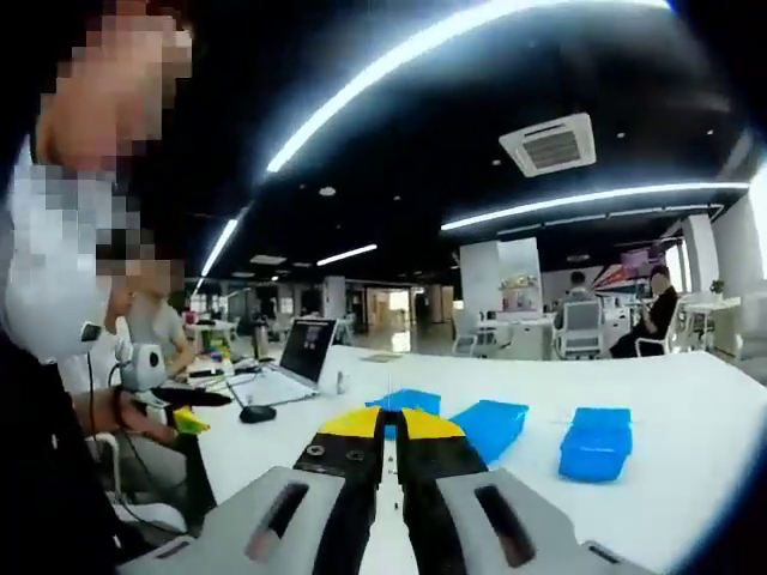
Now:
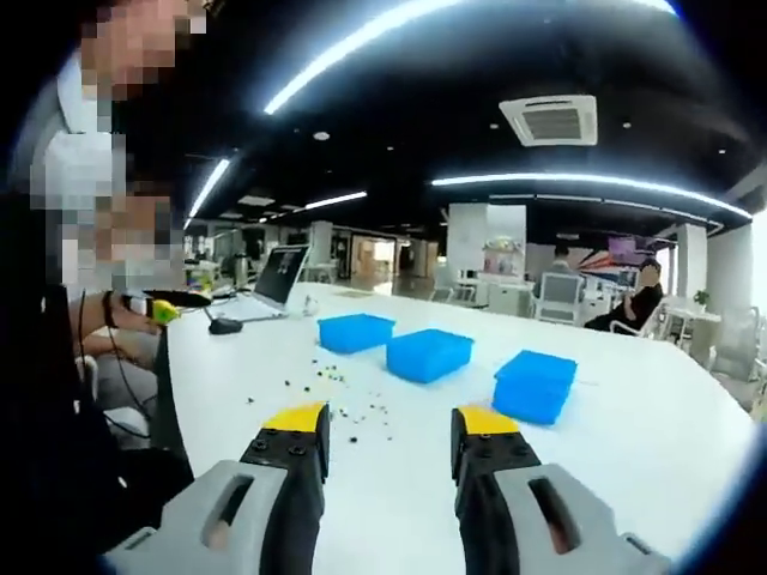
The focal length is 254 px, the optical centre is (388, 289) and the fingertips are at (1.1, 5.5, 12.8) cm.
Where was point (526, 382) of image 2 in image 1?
[590, 448]
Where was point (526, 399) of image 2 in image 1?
[592, 465]
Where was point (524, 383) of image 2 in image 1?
[588, 449]
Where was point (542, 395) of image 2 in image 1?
[606, 458]
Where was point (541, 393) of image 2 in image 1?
[605, 456]
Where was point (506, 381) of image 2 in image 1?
[571, 451]
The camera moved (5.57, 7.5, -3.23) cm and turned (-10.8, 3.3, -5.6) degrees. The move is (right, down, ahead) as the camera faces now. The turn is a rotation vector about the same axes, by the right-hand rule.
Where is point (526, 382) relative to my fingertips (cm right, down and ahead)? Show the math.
Match in image 1: (590, 448)
Lens distortion: too large to triangulate
Estimated depth ≈ 29.9 cm
Right of the camera ≈ 19.2 cm
Down from the camera ≈ 13.1 cm
Offset = (right, down, depth) - fingertips = (19.2, 13.1, 29.9) - (1.1, 5.5, 12.8) = (18.1, 7.6, 17.1) cm
Is that point where the fingertips would close? no
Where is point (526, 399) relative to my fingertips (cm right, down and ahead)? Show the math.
Match in image 1: (592, 465)
Lens distortion: too large to triangulate
Estimated depth ≈ 29.5 cm
Right of the camera ≈ 19.4 cm
Down from the camera ≈ 15.6 cm
Offset = (right, down, depth) - fingertips = (19.4, 15.6, 29.5) - (1.1, 5.5, 12.8) = (18.3, 10.1, 16.7) cm
Is that point where the fingertips would close? no
